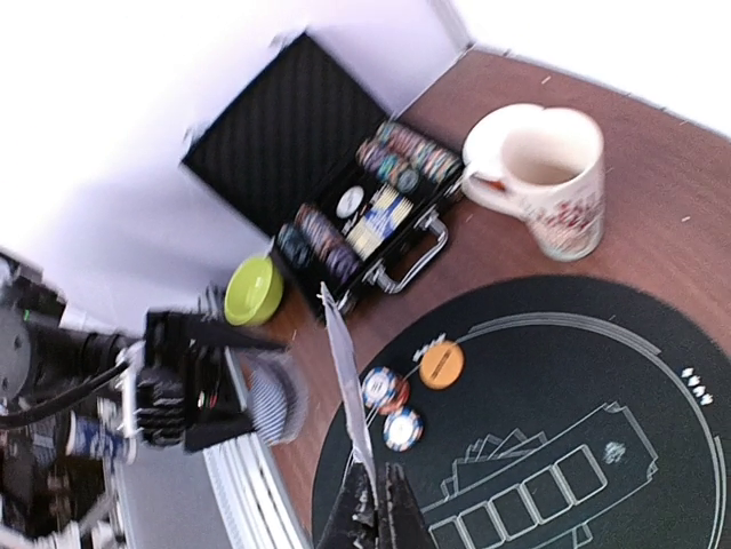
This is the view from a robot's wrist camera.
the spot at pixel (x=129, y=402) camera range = 0.160 m
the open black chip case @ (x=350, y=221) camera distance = 0.575 m
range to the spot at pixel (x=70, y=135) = 0.461 m
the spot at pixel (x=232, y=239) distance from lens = 0.720 m
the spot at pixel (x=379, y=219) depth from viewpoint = 0.525 m
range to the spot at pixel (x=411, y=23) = 0.623 m
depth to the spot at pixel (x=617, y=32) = 0.356 m
